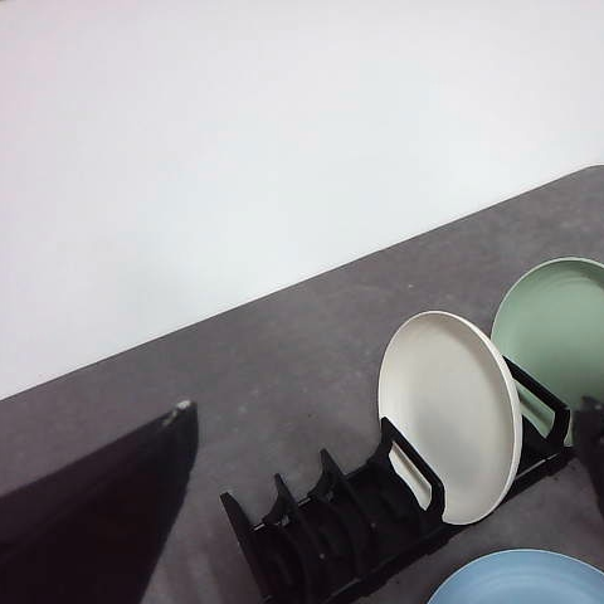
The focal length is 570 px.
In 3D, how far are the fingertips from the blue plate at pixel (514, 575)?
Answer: 44.5 cm
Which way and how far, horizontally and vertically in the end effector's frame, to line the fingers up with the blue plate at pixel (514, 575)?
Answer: 11.1 cm to the right, then 33.1 cm down
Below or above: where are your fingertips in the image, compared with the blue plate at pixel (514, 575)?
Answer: above
